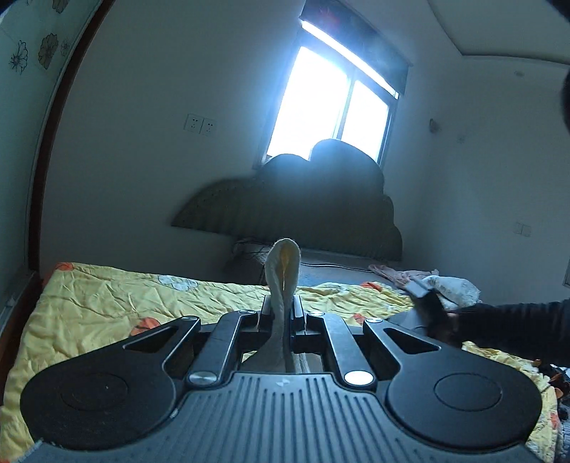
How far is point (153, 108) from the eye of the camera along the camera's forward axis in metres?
1.03

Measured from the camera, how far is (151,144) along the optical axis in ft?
3.52

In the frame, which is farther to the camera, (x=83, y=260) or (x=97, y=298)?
(x=83, y=260)

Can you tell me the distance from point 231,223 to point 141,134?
653 millimetres

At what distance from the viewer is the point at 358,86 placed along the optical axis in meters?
1.67

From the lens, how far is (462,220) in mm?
1945

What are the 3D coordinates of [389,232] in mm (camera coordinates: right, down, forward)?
(883, -33, 2104)

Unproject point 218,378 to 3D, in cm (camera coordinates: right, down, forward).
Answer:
(-1.7, 3.7, 6.0)

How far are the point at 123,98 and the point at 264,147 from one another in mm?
806

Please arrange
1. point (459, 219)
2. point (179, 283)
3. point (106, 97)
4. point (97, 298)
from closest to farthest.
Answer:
point (97, 298) < point (179, 283) < point (106, 97) < point (459, 219)

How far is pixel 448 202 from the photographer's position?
2.06 metres

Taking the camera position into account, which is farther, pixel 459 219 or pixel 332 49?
pixel 459 219

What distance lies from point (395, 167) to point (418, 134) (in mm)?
504

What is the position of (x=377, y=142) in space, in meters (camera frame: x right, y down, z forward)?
(0.733, -0.740, 1.911)

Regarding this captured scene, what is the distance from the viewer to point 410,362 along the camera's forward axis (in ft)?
0.21

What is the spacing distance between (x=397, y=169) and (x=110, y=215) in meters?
2.09

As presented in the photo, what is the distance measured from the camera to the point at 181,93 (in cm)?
108.3

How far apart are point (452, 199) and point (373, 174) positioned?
2.910 feet

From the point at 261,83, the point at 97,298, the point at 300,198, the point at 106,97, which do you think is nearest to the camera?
the point at 97,298

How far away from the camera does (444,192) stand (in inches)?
82.63

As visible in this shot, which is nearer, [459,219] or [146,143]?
[146,143]

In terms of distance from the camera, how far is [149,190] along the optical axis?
1125 millimetres

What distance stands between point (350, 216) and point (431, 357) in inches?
70.45
